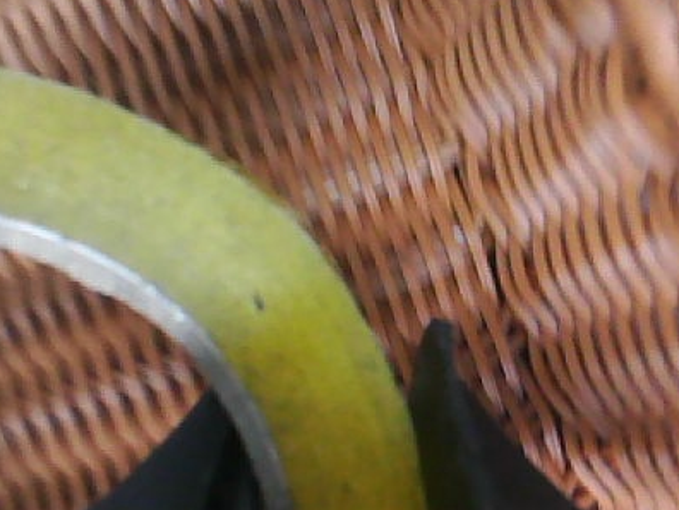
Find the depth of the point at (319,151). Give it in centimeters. 18.9 centimeters
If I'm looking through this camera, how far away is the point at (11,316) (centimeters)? 19.4 centimeters
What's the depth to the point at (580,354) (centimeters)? 16.9 centimeters
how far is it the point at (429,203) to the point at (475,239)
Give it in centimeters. 1.3 centimeters
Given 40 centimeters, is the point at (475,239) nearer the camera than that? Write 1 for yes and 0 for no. 1
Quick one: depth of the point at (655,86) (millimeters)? 133 millimeters
